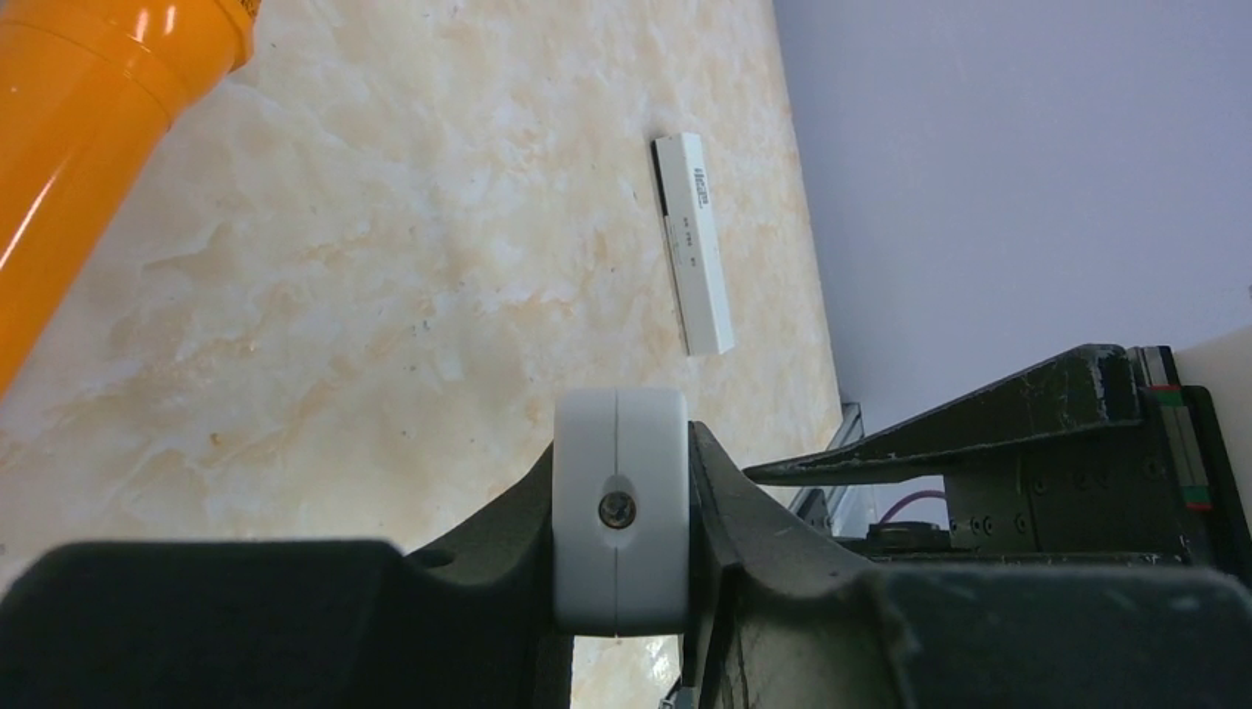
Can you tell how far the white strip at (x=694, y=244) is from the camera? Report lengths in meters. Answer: Around 0.434m.
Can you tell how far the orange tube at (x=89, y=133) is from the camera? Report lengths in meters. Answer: Around 0.143m.
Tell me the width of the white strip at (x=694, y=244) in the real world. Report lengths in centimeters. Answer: I'd estimate 3.4cm.
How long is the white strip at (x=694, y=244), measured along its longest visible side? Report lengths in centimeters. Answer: Roughly 15.1cm at its longest.
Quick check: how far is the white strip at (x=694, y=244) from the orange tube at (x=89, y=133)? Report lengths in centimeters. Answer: Looks like 33.5cm.
